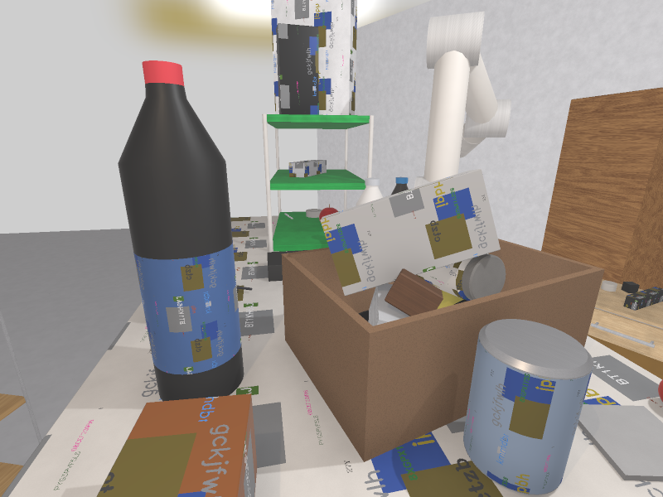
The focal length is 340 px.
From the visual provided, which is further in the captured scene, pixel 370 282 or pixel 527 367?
pixel 370 282

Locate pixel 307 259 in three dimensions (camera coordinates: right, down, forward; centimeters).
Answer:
(-3.0, 1.4, 42.3)

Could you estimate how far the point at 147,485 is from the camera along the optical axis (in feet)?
0.603

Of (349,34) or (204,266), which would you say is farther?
(349,34)

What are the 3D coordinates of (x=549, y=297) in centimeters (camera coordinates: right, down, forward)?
(21.4, 4.9, 33.6)

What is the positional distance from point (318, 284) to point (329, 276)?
0.119 m

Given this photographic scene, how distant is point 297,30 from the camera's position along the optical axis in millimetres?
735

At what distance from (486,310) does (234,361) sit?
0.249 meters

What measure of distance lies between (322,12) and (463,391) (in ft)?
2.762

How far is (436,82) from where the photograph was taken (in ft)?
2.065

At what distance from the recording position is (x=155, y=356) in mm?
327

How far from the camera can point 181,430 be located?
0.219 m

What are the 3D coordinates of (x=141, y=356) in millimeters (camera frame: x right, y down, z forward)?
(-231, 132, 414)

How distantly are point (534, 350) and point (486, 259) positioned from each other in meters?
0.166

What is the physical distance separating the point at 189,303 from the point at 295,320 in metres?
0.133

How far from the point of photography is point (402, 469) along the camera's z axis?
0.273 meters

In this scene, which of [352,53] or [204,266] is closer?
[204,266]

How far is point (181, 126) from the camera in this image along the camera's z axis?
277 mm

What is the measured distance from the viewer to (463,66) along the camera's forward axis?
1.998ft

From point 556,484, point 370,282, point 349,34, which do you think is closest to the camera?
point 556,484

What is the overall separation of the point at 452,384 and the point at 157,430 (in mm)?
236

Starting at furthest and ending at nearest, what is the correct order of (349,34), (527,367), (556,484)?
(349,34), (556,484), (527,367)

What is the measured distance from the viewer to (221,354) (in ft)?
1.095
